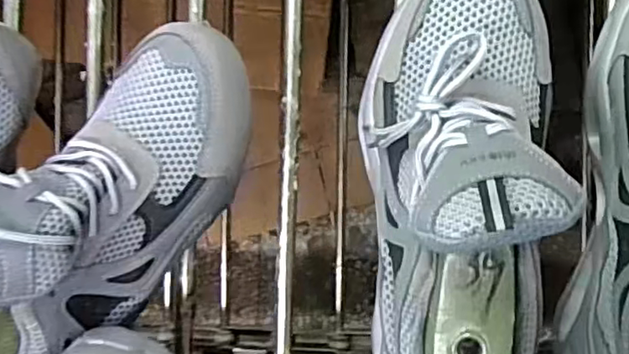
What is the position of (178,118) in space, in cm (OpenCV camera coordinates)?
(-8.1, -3.5, 38.1)

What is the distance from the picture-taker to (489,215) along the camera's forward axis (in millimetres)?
234

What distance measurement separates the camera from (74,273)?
35.9 centimetres

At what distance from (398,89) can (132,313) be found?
0.711 feet

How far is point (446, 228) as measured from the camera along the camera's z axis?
9.62 inches

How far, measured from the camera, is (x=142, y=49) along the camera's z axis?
0.390 meters

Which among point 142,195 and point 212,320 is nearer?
point 142,195

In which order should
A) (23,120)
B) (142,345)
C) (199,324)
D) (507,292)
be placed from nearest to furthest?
1. (507,292)
2. (142,345)
3. (23,120)
4. (199,324)

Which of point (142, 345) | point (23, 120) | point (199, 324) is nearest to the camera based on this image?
point (142, 345)

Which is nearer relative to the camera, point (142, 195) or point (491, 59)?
point (491, 59)

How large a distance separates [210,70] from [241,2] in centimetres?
44.4

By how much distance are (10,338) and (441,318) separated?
0.806 feet

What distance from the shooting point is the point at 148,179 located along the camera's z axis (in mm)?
375

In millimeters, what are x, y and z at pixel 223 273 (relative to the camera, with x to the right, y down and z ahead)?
(-111, 119, 767)

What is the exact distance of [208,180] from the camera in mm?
385

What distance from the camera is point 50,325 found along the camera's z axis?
36.1cm

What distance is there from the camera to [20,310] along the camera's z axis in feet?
1.123

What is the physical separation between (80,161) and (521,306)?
0.254 metres

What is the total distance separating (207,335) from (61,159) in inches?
16.96

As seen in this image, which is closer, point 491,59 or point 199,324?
point 491,59

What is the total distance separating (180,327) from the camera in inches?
17.19

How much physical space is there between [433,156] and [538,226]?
7.0cm

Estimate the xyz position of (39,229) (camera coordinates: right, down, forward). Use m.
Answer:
(-0.139, 0.027, 0.326)
